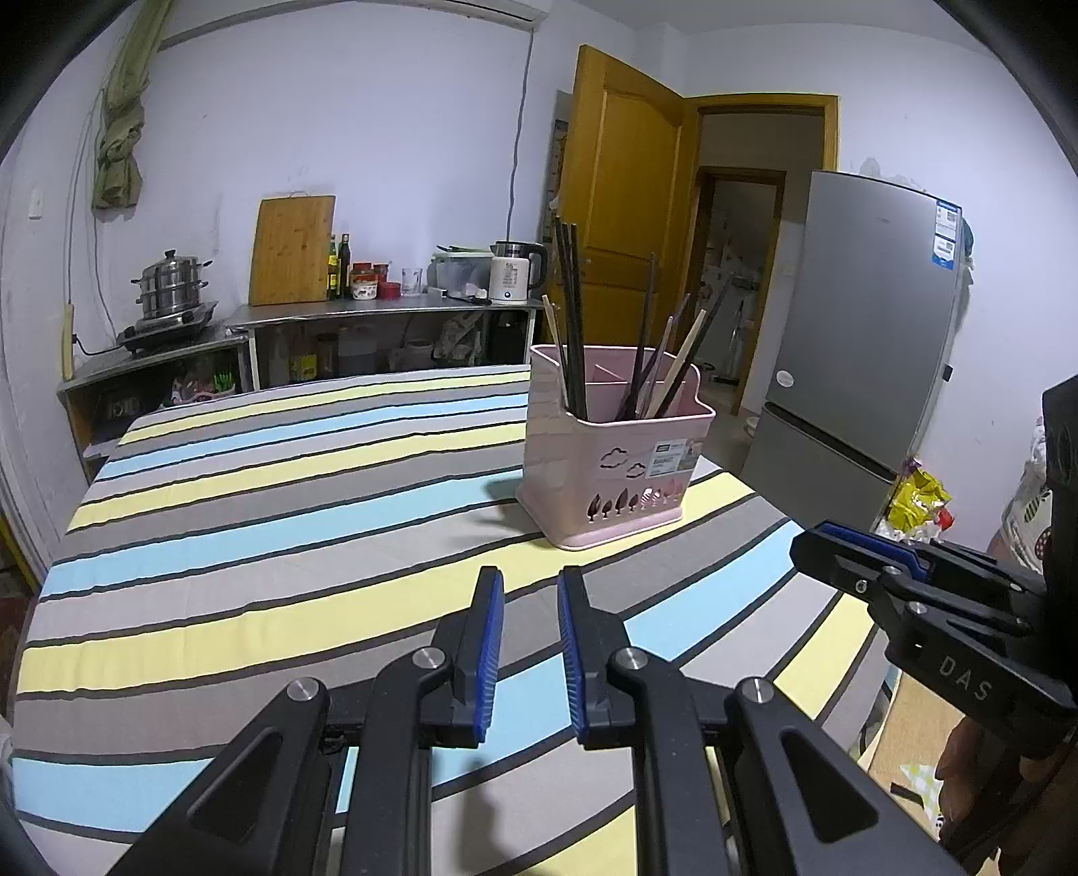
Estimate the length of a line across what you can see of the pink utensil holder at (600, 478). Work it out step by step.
Real span ≈ 15.5 cm
Edges: (525, 440), (697, 459)
Span in pixels = sqrt((697 - 525)^2 + (459 - 440)^2) = 173 px
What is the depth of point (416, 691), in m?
0.070
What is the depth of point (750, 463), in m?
1.236
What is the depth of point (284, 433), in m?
0.449
